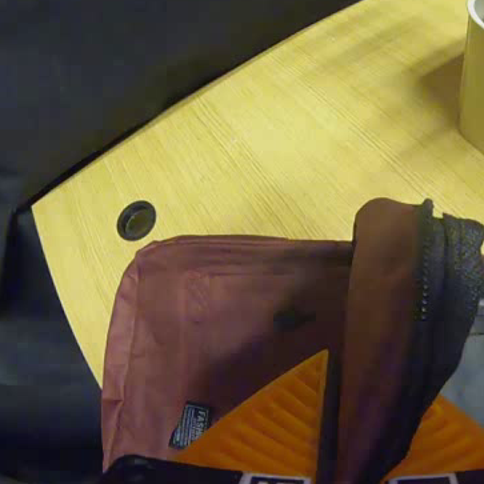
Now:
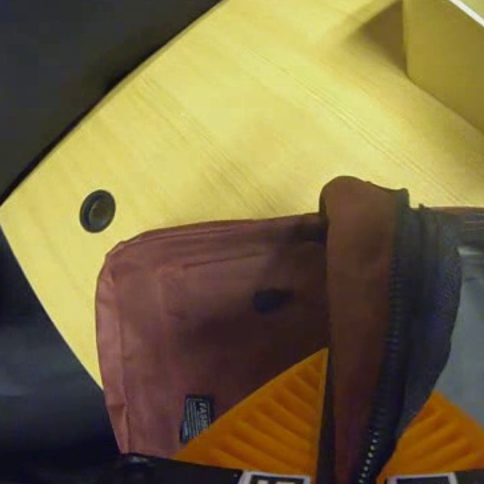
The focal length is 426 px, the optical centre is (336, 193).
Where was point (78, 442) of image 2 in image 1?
[62, 442]
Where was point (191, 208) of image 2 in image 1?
[231, 229]
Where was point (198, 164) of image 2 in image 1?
[244, 190]
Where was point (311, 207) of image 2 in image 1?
[346, 235]
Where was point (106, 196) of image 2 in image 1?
[147, 208]
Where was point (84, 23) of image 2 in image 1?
[158, 36]
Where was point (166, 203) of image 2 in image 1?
[207, 224]
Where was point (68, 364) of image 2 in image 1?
[71, 364]
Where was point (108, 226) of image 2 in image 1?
[144, 236]
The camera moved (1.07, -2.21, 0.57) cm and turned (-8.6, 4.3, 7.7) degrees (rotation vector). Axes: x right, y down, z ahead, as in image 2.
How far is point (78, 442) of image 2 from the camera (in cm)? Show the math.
In image 1: (62, 442)
Lens distortion: too large to triangulate
Estimated depth: about 44.3 cm
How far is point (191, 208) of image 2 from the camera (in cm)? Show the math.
In image 1: (231, 229)
Lens distortion: too large to triangulate
Estimated depth: about 47.0 cm
